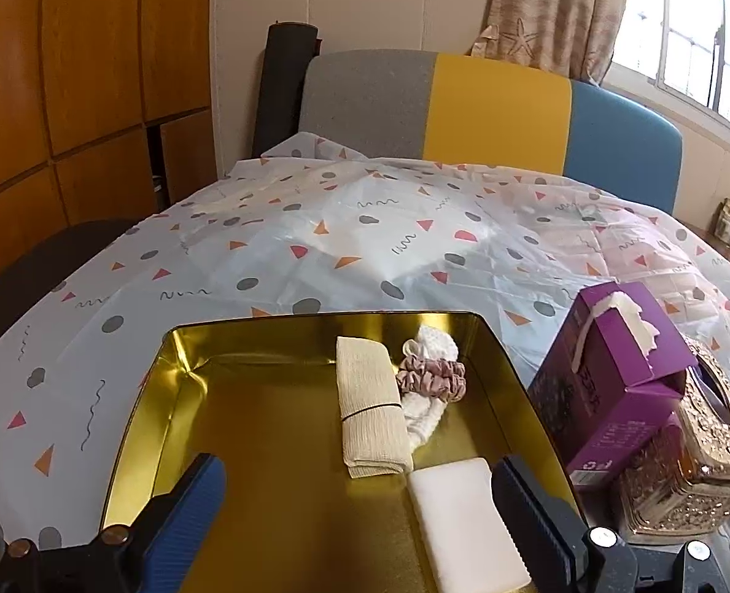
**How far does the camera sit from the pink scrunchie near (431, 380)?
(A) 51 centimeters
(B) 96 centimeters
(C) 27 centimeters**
(C) 27 centimeters

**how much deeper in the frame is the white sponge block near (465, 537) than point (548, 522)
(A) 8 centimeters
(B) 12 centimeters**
(B) 12 centimeters

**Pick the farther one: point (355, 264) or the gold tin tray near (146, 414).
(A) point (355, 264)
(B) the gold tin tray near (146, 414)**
(A) point (355, 264)

